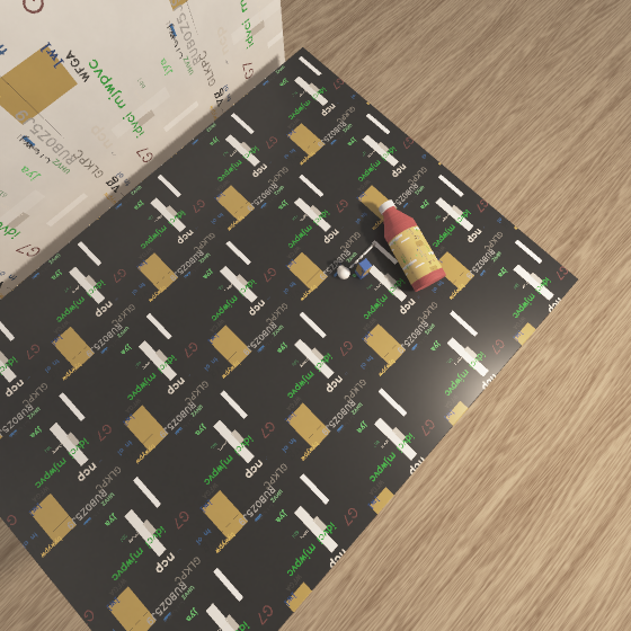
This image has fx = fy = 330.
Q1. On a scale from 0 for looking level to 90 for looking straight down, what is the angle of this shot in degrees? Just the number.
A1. 80

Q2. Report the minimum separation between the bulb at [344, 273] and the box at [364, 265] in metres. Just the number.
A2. 0.012

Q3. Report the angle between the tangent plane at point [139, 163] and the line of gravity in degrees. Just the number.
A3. 0

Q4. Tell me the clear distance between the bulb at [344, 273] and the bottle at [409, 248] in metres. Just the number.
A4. 0.090

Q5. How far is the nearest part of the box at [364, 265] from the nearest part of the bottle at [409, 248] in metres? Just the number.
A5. 0.057

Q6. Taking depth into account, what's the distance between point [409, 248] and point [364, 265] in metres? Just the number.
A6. 0.088

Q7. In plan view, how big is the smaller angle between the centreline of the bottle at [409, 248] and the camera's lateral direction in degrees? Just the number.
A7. 63

